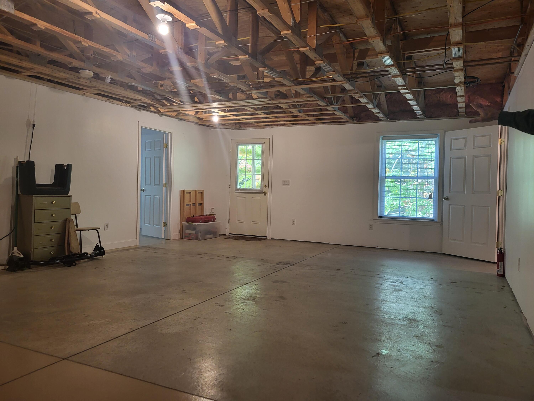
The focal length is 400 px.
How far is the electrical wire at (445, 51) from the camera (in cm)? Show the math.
Edges: (447, 32), (443, 69)
Physical size ≈ 33.9 cm
Apparent size = sqrt((447 - 443)^2 + (69 - 32)^2) = 37 px
Distance from the camera = focal length * physical size / apparent size = 400 * 33.9 / 37 = 366.5 cm
